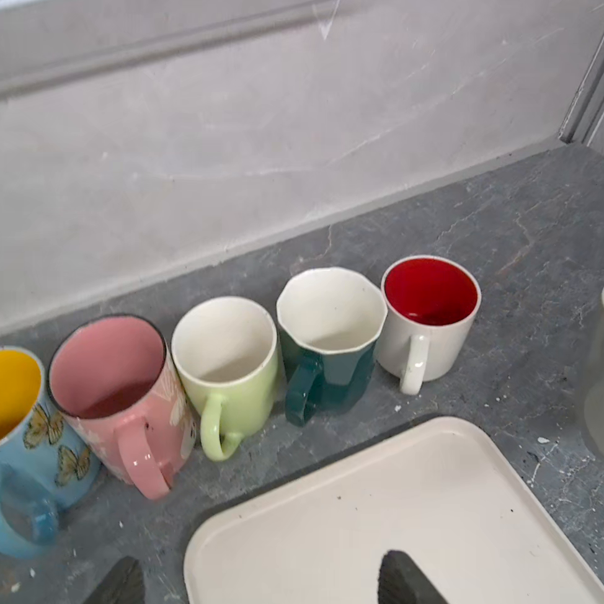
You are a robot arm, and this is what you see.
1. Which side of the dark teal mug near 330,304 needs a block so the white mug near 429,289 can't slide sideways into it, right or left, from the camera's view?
Right
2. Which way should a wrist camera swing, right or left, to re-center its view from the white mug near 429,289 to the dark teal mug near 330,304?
Left
